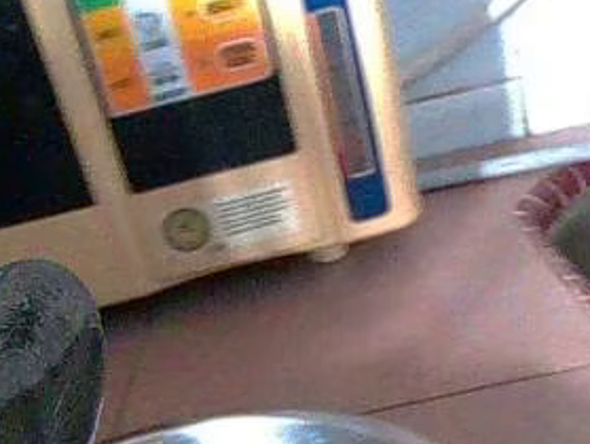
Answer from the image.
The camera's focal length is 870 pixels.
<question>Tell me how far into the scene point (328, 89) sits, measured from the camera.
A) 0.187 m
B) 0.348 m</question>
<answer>B)</answer>
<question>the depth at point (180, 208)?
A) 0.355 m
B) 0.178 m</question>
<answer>A)</answer>
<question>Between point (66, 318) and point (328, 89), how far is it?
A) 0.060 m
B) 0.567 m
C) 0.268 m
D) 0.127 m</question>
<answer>C)</answer>
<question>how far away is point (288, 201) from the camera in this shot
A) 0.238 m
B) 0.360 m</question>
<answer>B)</answer>
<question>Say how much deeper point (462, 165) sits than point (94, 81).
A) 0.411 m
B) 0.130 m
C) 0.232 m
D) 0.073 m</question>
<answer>B)</answer>
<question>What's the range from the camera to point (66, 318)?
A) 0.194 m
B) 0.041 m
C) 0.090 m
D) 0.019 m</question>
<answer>C)</answer>
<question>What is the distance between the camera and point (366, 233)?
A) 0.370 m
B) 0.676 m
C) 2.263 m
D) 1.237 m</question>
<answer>A)</answer>
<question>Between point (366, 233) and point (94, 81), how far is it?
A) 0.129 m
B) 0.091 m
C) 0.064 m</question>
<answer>A)</answer>
